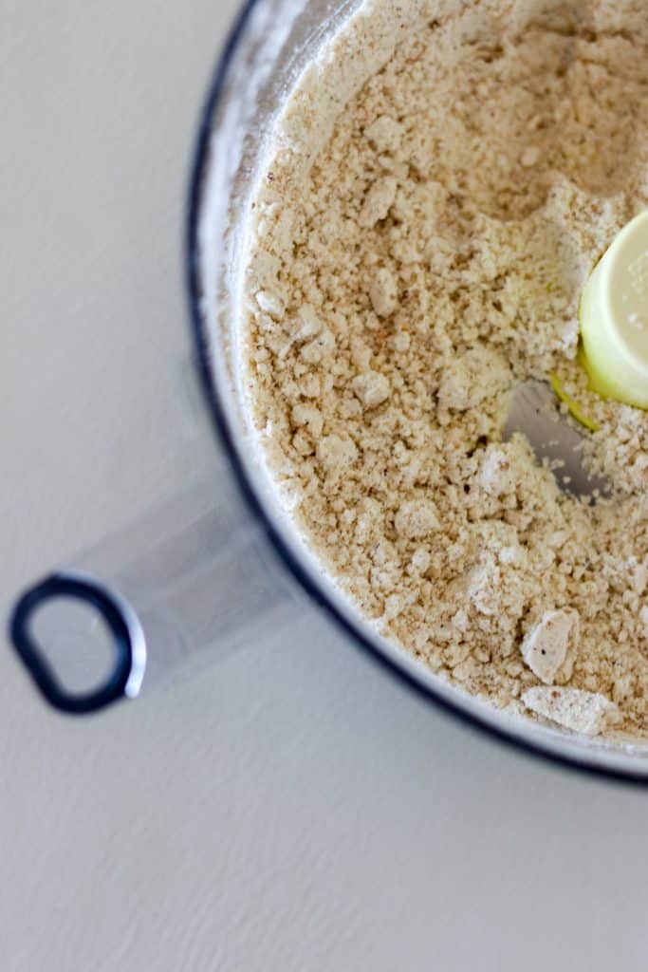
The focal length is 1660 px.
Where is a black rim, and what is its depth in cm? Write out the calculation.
Location: (44, 664)
Opposite edges: (45, 578), (102, 707)
Span in the image = sqrt((102 - 45)^2 + (707 - 578)^2) = 141 px
True span: about 2.9 cm
Distance = focal length * true span / span in the image = 1660 * 2.9 / 141 = 34.1 cm
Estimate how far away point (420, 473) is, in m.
0.36
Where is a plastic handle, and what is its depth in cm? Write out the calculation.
Location: (156, 596)
Opposite edges: (30, 675), (264, 529)
Span in the image = sqrt((264 - 30)^2 + (675 - 529)^2) = 276 px
True span: about 5.9 cm
Distance = focal length * true span / span in the image = 1660 * 5.9 / 276 = 35.5 cm
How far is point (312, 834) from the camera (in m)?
0.38
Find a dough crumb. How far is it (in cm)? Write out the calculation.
Location: (573, 709)
Opposite edges: (522, 696), (619, 720)
Span in the image = sqrt((619 - 522)^2 + (720 - 696)^2) = 100 px
True span: about 2.1 cm
Distance = focal length * true span / span in the image = 1660 * 2.1 / 100 = 34.9 cm
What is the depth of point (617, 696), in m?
0.36
